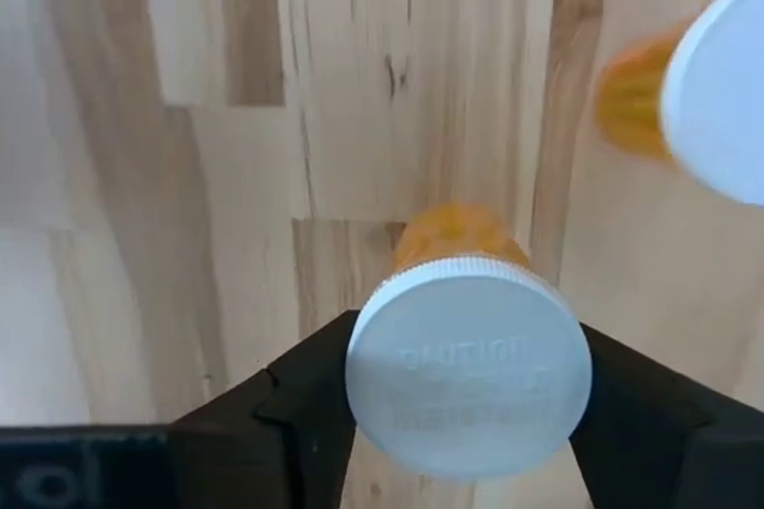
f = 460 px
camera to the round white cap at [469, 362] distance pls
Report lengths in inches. I'd estimate 3.2 inches.
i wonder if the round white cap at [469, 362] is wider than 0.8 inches yes
